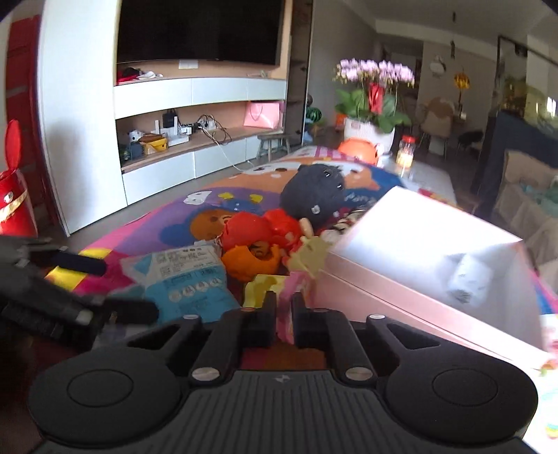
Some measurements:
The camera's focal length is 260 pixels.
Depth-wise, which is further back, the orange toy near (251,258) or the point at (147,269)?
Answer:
the orange toy near (251,258)
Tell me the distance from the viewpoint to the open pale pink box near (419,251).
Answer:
29 cm
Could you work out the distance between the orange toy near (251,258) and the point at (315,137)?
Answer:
333 cm
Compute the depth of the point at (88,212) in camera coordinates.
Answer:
122 cm
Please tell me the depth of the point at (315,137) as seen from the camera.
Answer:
324 cm
